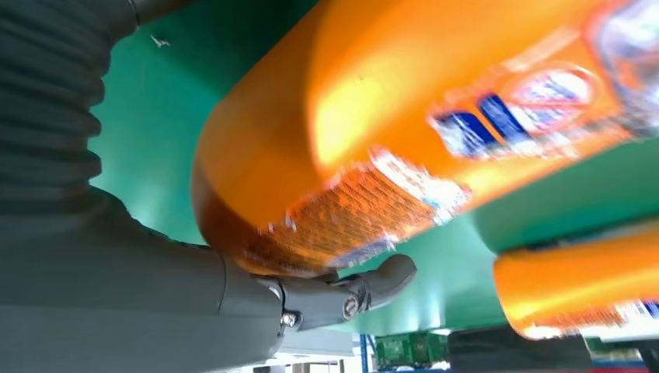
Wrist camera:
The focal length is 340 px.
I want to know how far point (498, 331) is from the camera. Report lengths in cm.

The depth is 73.9 cm.

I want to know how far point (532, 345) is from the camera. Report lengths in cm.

The depth is 70.3 cm.

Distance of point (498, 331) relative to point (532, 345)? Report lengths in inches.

The distance is about 2.7 in.

